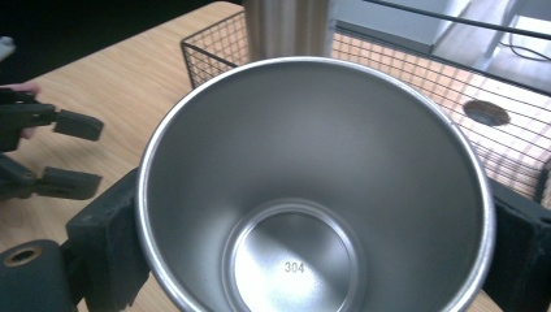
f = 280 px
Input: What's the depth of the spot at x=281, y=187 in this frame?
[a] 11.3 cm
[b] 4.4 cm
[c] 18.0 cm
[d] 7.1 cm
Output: a
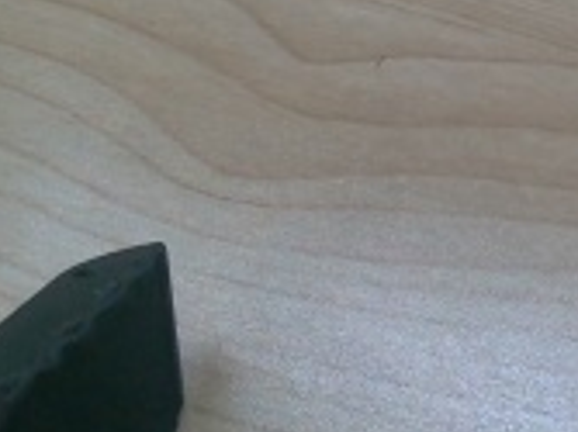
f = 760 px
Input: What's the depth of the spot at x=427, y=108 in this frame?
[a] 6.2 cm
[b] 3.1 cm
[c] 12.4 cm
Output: c
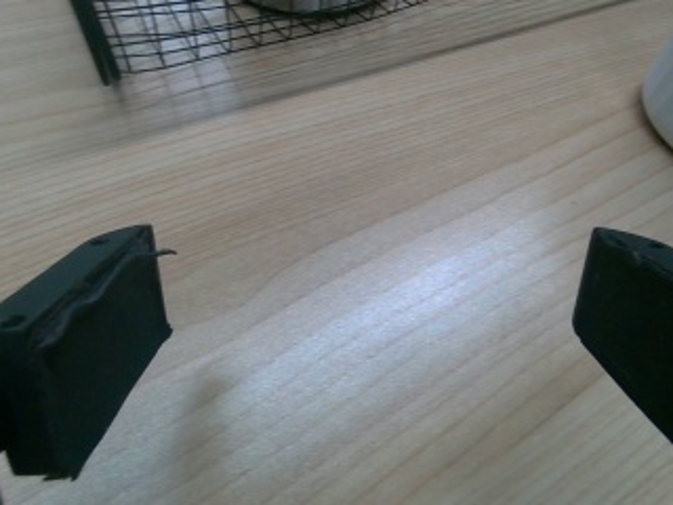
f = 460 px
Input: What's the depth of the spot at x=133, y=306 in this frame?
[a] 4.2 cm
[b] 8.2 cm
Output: b
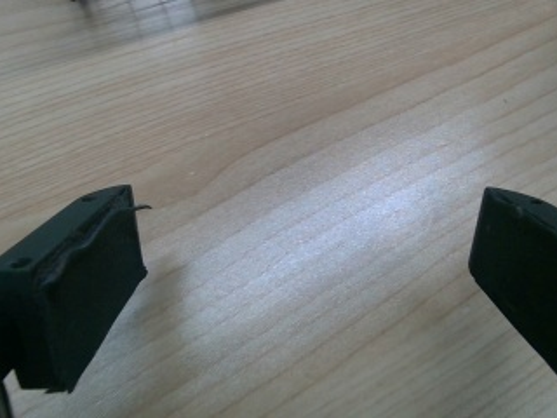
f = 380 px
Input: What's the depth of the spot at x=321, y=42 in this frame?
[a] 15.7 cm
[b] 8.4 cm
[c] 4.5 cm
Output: a
